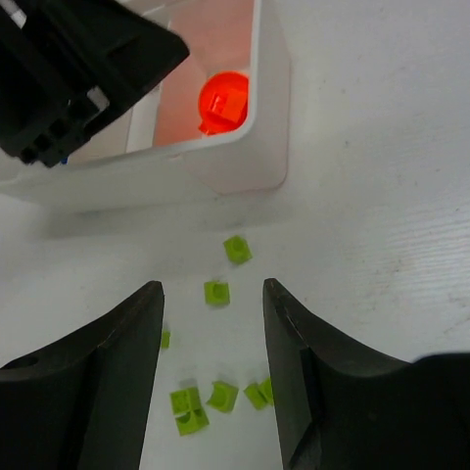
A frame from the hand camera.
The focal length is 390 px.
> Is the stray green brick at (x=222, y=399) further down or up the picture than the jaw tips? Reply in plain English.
In the picture, the stray green brick at (x=222, y=399) appears further down.
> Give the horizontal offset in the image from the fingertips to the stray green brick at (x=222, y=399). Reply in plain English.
To be in line with the stray green brick at (x=222, y=399), the fingertips should slide 0.3 cm right.
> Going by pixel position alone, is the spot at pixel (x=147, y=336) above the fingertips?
No.
